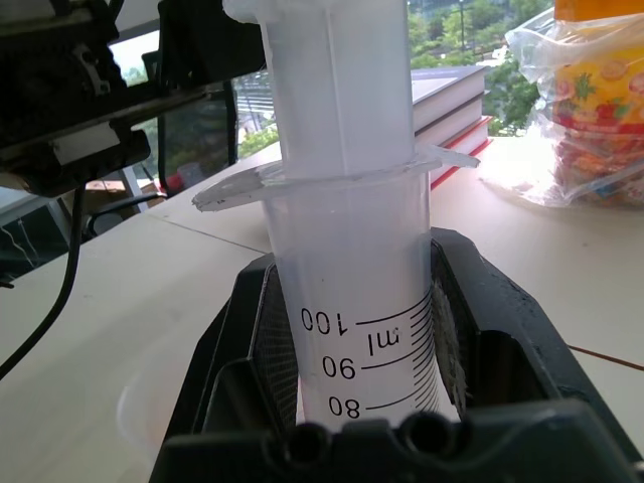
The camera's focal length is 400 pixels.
1. Tell me the distance from the viewpoint to the spot at pixel (369, 411). A rough figure will do.
It's 8 cm away.
2. Depth to the spot at pixel (373, 296), please. A rough figure will do.
That's 8 cm.
3. Need depth of the spot at pixel (329, 173) from the camera. A rough figure will do.
It's about 7 cm away.
